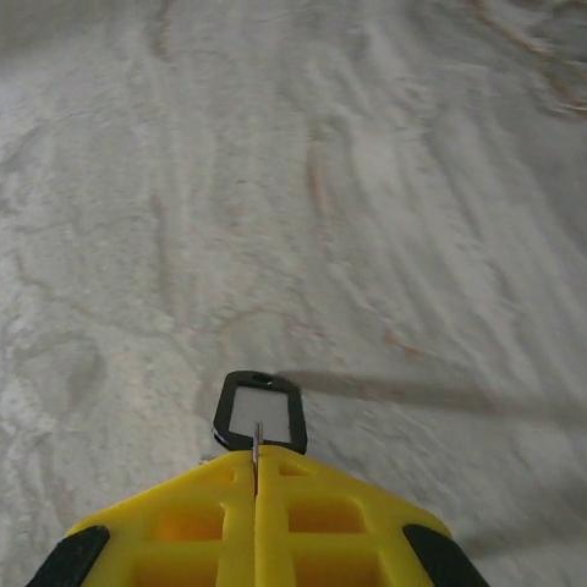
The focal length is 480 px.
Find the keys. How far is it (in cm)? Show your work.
Pixel: (261, 412)
Endpoints: (217, 410), (302, 413)
Apparent span = sqrt((302 - 217)^2 + (413 - 410)^2) = 85 px
Real span: about 2.2 cm
Depth = focal length * real span / apparent span = 480 * 2.2 / 85 = 12.4 cm
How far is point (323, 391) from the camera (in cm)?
14.0
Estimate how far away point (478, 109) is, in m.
0.149
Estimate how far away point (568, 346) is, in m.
0.126
